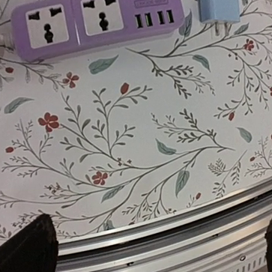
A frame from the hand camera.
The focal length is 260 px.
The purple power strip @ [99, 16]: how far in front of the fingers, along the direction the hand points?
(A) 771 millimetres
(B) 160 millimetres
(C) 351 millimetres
(B)

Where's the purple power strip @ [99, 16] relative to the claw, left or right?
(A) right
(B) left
(B)

